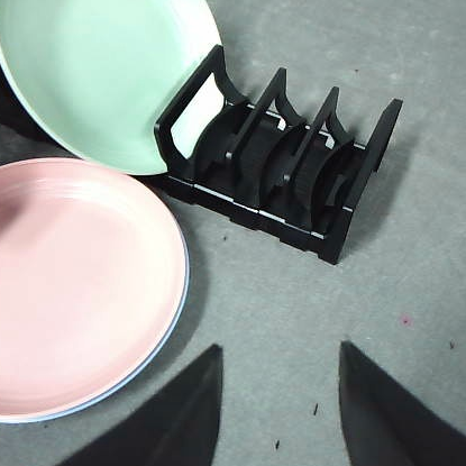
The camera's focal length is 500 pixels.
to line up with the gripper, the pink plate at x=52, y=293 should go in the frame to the right.
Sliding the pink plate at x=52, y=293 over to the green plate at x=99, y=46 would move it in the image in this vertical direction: up.
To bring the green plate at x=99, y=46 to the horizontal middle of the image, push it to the right.
